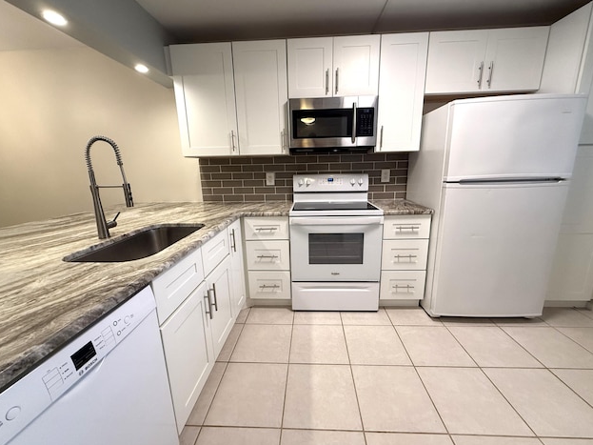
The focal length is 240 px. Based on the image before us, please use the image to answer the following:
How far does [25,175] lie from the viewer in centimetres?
252

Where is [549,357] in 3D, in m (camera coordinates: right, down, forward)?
(1.63, 0.87, 1.51)

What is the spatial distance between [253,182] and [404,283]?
66.0 inches

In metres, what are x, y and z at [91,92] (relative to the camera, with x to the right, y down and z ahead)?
(-1.97, -1.25, 2.32)

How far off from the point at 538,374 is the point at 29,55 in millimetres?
4728

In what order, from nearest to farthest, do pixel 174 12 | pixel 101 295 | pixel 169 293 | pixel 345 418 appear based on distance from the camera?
pixel 101 295 → pixel 169 293 → pixel 345 418 → pixel 174 12

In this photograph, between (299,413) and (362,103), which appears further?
(362,103)

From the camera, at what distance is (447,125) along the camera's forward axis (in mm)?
1613

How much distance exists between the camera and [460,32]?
1748 mm

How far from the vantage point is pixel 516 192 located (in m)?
1.59

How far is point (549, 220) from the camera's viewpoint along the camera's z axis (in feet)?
5.32

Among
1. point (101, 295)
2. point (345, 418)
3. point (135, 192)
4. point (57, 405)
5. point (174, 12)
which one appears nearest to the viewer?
point (57, 405)

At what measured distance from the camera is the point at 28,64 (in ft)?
7.48

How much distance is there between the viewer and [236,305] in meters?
1.87

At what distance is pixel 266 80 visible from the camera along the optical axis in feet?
6.27

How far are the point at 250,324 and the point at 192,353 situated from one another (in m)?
0.78

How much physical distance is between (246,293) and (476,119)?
2146mm

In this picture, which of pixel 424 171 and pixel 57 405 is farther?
pixel 424 171

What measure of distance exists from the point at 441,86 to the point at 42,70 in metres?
3.59

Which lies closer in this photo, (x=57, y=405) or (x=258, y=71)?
(x=57, y=405)

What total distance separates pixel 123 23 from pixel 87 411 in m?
2.01

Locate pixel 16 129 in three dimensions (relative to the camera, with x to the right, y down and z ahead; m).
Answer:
(-2.79, -0.93, 2.41)

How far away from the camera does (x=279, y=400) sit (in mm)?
1291
